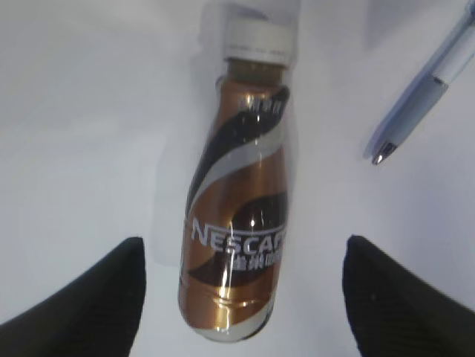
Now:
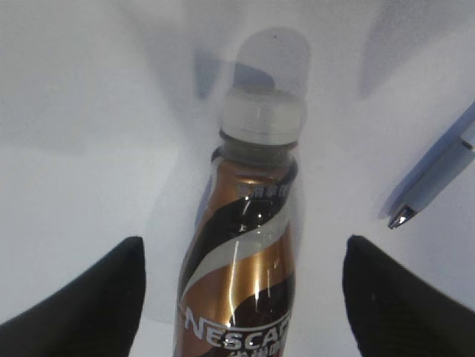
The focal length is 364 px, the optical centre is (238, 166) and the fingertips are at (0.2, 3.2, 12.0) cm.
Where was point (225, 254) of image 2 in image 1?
[228, 163]
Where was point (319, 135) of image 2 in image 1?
[309, 75]
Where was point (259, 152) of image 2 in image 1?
[256, 71]
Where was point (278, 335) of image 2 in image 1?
[273, 246]
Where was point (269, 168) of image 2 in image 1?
[265, 85]
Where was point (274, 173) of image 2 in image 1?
[269, 90]
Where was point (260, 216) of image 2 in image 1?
[257, 129]
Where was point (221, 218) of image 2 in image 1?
[224, 132]
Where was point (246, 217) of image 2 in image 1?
[245, 129]
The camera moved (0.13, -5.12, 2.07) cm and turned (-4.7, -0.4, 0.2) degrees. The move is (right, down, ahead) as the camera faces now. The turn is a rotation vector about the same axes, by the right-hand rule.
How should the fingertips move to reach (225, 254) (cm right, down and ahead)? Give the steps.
Same point in image 1: (228, 163)
Lens distortion: small
With the camera's turn undone = (228, 163) rotated by (4.7, 0.4, -0.2) degrees = (230, 133)
Disparity in y = 133 - 254 = -121 px
Pixels from centre = 133 - 166 = -33 px
Depth = (focal length * move down - pixels from centre * move ahead) / disparity = (364 * (-5.12) - (-33) * 2.07) / (-121) = (-1863.68 - (-68.31)) / (-121) = -1795.37 / (-121) = 14.8 cm
Right of the camera = (x - centre x) * depth / focal length = (225 - 238) * 14.8 / 364 = -0.5 cm
Down from the camera = (y - centre y) * depth / focal length = (254 - 166) * 14.8 / 364 = 3.6 cm
From the fingertips = (right, down, depth) - fingertips = (-0.5, 3.6, 14.8) - (0.2, 3.2, 12.0) = (-0.7, 0.4, 2.8) cm
Between the fingers? no
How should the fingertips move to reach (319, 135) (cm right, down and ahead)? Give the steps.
Same point in image 1: (309, 75)
Lens distortion: small
With the camera's turn undone = (309, 75) rotated by (4.7, 0.4, -0.2) degrees = (313, 42)
Disparity in y = 42 - 135 = -93 px
Pixels from centre = 42 - 166 = -124 px
Depth = (focal length * move down - pixels from centre * move ahead) / disparity = (364 * (-5.12) - (-124) * 2.07) / (-93) = (-1863.68 - (-256.68)) / (-93) = -1607 / (-93) = 17.3 cm
Right of the camera = (x - centre x) * depth / focal length = (319 - 238) * 17.3 / 364 = 3.8 cm
Down from the camera = (y - centre y) * depth / focal length = (135 - 166) * 17.3 / 364 = -1.5 cm
From the fingertips = (right, down, depth) - fingertips = (3.8, -1.5, 17.3) - (0.2, 3.2, 12.0) = (3.6, -4.7, 5.3) cm
Between the fingers? no
